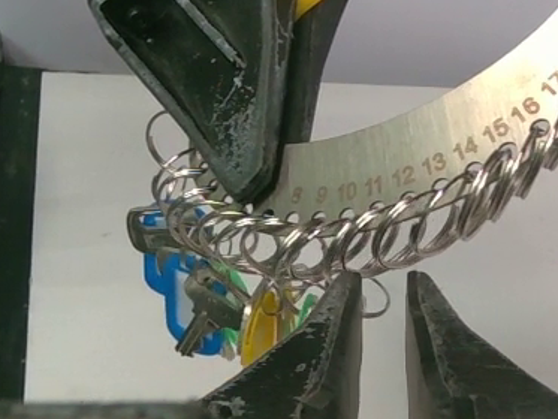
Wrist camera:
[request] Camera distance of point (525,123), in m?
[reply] About 0.124 m.
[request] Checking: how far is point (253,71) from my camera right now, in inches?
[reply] About 7.0 in.
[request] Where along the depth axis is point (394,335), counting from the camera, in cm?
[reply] About 47.7 cm.
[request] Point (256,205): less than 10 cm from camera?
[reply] No.
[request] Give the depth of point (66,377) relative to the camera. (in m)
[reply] About 0.422 m.
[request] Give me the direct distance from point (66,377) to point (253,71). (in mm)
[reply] About 308 mm.
